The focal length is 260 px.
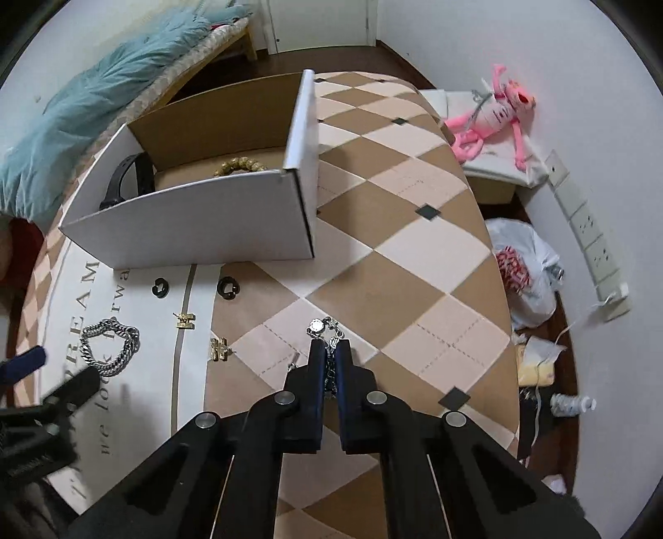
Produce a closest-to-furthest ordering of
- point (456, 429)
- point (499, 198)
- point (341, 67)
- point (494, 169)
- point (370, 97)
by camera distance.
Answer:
1. point (456, 429)
2. point (370, 97)
3. point (494, 169)
4. point (499, 198)
5. point (341, 67)

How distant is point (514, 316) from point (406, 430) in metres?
0.628

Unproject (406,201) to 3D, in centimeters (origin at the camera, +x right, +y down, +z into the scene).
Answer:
(5.3, -5.6, 16.7)

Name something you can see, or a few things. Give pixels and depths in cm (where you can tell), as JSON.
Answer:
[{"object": "silver charm bracelet", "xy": [321, 326]}, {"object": "white cardboard box", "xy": [199, 224], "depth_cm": 11.7}, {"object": "table", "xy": [414, 232], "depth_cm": 15.6}, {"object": "pink plush toy", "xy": [497, 116], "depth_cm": 48.3}, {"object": "black band", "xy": [124, 178]}, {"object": "beaded bracelet", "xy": [240, 165]}]

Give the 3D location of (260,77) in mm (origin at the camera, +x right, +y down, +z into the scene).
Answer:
(-461, -1370, 1256)

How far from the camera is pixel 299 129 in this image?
9.9 cm

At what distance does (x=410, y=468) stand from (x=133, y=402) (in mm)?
171

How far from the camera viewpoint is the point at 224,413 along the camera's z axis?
11.9 centimetres

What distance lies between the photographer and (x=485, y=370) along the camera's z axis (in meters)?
0.119

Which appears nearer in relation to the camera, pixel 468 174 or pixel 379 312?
pixel 379 312

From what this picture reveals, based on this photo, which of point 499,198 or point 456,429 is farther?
point 499,198

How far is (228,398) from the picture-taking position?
12.2 cm

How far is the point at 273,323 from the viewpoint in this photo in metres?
0.139

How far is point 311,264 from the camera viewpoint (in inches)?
5.98

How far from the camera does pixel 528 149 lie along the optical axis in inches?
18.92

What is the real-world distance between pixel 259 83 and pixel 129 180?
14.4 cm

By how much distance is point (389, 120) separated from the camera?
212 mm

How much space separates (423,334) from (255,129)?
199 mm
